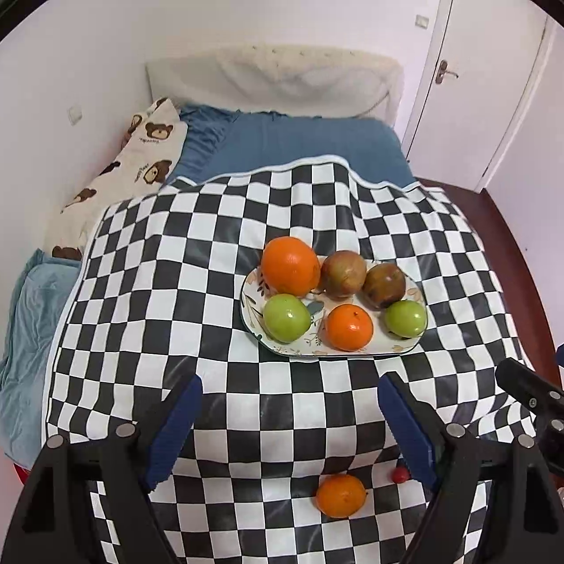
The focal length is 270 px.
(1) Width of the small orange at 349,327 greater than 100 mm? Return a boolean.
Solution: false
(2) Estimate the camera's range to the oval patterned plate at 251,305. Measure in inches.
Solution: About 14.2 in.
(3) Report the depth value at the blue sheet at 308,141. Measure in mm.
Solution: Maybe 1170 mm.
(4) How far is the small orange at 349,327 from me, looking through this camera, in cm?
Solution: Roughly 32.1 cm.
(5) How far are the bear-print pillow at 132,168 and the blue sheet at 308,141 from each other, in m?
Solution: It's about 0.852 m.
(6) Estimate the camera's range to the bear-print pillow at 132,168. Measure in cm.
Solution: Its depth is about 96.4 cm.
